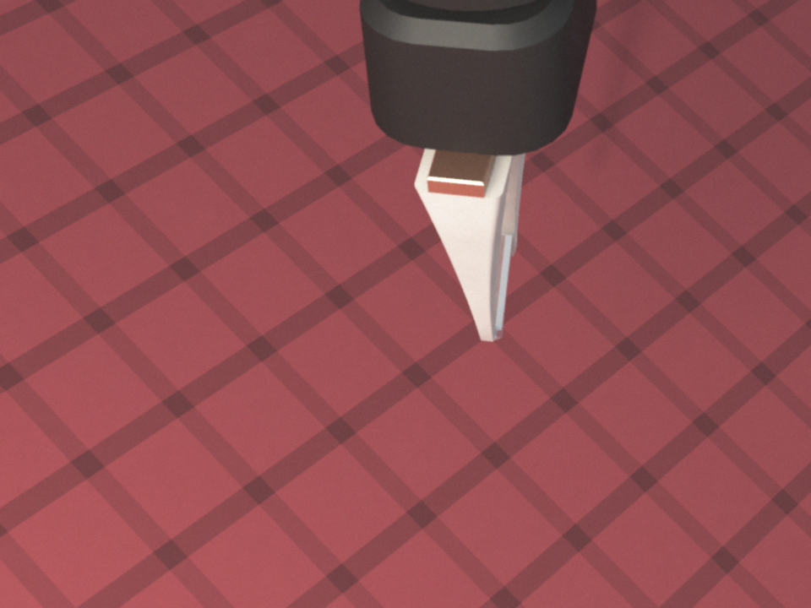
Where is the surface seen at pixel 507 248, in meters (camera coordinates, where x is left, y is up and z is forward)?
(-0.033, 0.018, 0.626)

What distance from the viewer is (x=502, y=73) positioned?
499 mm

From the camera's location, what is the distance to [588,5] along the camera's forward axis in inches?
21.14

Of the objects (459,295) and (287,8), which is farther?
(287,8)

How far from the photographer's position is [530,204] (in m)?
0.82

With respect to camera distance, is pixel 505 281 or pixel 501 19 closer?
pixel 501 19

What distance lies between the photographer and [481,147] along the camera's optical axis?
0.52 meters

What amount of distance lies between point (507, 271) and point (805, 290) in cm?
26.0

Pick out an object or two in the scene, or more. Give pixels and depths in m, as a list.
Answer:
- hex key [502, 282]: 0.626 m

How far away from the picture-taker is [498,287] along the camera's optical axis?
0.63 m

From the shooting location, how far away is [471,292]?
1.905 feet

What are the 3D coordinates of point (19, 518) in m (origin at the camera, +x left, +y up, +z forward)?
(0.131, -0.073, 0.653)

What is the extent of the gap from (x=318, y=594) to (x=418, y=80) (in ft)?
0.77

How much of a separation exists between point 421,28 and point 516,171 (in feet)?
0.39

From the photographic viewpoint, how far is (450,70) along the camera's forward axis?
0.50 meters

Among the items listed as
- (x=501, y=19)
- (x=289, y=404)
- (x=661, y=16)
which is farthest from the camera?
(x=661, y=16)

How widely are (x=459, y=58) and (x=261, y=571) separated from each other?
0.24m

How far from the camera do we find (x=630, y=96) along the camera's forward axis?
34.63 inches
